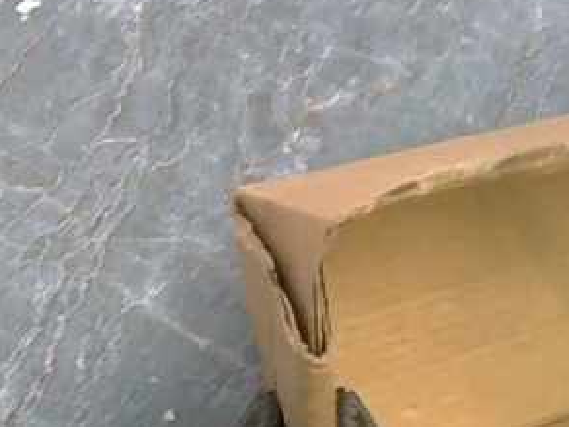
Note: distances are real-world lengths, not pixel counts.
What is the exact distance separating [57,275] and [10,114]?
6.1cm

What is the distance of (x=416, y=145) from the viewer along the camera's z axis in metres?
0.270

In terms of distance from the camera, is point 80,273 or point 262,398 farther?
point 80,273

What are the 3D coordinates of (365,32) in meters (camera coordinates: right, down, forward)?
(0.031, -0.068, 0.301)

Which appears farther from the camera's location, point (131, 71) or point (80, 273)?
point (131, 71)

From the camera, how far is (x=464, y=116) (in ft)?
0.932

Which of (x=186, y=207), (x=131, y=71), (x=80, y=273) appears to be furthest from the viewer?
(x=131, y=71)

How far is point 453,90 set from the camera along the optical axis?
0.291 meters

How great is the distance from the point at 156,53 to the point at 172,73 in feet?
0.033

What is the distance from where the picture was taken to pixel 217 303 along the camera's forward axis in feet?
0.712

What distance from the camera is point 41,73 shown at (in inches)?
10.11

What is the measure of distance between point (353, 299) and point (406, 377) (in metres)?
0.027

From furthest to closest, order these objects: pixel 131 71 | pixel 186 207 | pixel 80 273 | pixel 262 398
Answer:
pixel 131 71, pixel 186 207, pixel 80 273, pixel 262 398

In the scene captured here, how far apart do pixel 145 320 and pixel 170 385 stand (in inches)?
0.80

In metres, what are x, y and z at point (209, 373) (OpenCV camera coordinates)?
(-0.020, 0.043, 0.203)

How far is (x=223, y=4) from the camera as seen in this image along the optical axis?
29.4 centimetres

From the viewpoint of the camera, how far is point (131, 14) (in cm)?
28.1

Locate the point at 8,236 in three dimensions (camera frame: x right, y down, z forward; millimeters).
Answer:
(-77, 7, 217)

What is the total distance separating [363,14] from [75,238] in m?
0.150

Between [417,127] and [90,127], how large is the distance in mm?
111

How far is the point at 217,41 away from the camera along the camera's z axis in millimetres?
281

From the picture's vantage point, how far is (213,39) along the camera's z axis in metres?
0.282

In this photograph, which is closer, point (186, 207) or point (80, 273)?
point (80, 273)
